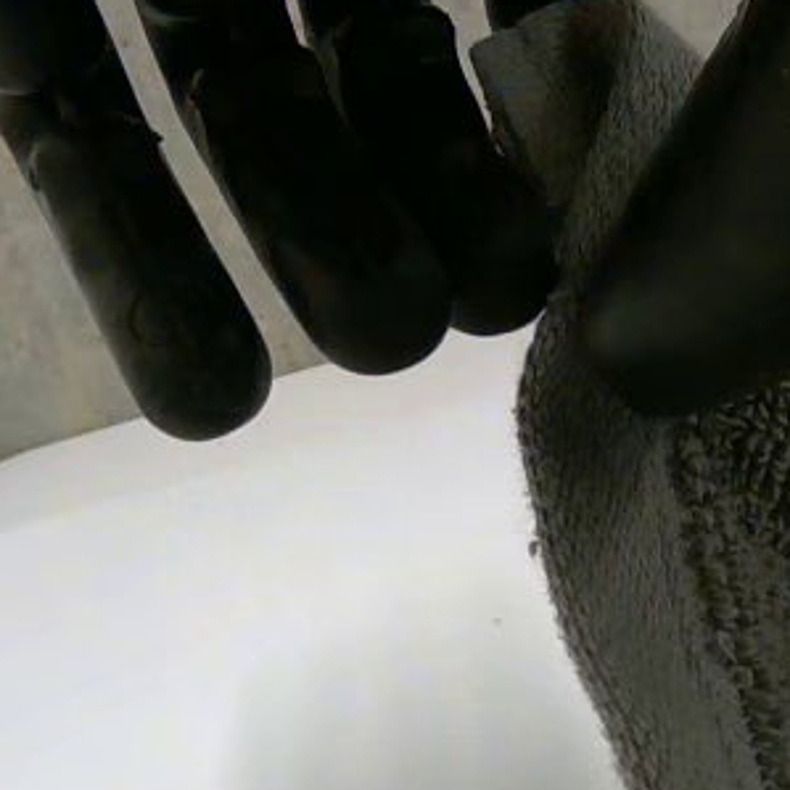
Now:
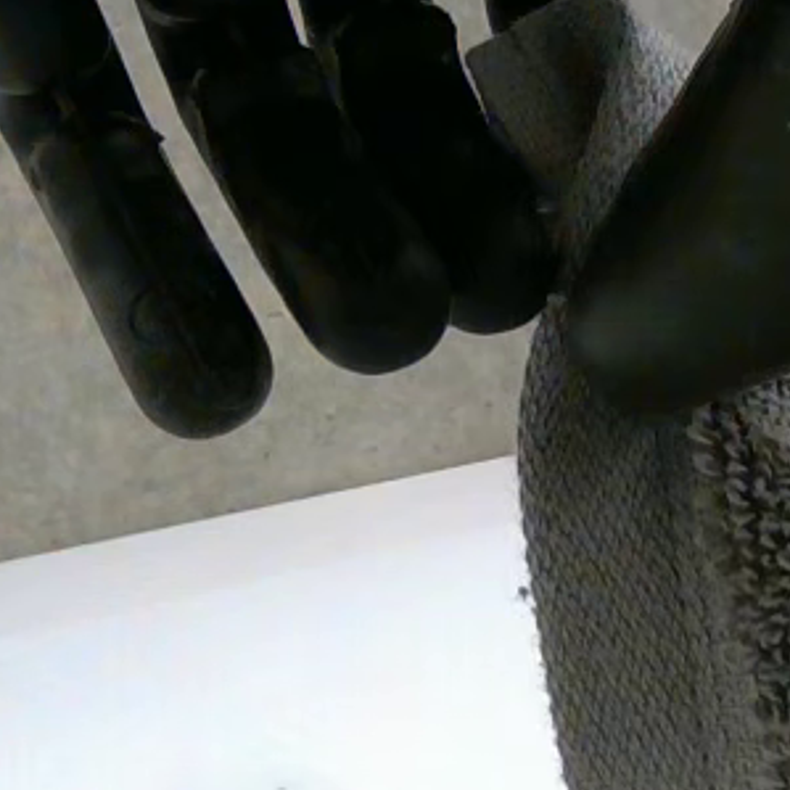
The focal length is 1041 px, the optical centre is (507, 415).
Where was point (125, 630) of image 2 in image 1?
[356, 452]
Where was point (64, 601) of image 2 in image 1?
[302, 424]
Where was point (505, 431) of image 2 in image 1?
hidden
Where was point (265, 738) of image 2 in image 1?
[483, 564]
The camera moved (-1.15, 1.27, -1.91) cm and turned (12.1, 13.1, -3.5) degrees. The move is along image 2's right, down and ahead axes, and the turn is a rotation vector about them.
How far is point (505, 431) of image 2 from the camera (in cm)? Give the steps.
Same point in image 1: hidden, so can't triangulate
Estimated depth ≈ 72.3 cm
